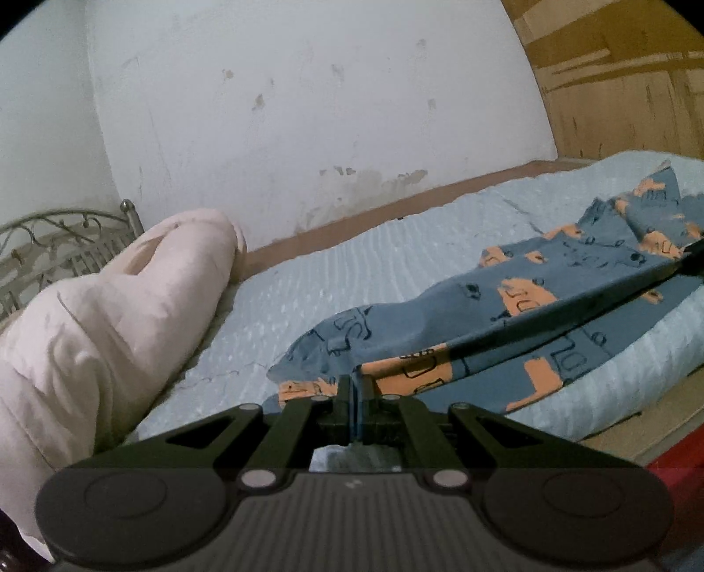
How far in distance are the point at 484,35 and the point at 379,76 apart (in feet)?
1.991

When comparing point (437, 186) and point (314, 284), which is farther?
point (437, 186)

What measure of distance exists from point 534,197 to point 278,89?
138.3 cm

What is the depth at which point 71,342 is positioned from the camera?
9.17 inches

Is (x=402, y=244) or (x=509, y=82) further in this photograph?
(x=509, y=82)

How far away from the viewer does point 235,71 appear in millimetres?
1322

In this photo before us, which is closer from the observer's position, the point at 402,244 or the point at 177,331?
the point at 177,331

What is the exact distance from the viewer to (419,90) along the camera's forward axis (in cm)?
132.0

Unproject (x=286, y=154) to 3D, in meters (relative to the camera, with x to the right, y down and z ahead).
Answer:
(-0.331, -0.712, 1.488)

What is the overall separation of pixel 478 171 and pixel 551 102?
1.873 ft

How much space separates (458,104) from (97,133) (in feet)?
6.410

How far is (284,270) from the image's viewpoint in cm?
73.9

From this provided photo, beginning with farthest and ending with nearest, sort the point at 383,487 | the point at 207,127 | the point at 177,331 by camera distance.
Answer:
the point at 207,127
the point at 177,331
the point at 383,487

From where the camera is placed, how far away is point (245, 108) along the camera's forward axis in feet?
4.596

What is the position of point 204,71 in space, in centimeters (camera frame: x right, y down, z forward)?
(-80.1, -122.8, 132.0)

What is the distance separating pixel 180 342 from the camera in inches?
16.46

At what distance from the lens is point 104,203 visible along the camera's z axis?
1.264 meters

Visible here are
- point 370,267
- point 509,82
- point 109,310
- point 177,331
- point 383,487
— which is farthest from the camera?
point 509,82

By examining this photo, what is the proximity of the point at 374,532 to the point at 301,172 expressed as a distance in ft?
5.364

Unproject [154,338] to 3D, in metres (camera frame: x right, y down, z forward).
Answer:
(-0.257, 0.050, 0.368)

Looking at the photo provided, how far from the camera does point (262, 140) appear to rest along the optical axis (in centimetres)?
146.3

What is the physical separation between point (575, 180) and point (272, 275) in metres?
0.708

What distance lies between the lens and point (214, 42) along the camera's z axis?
125.0cm
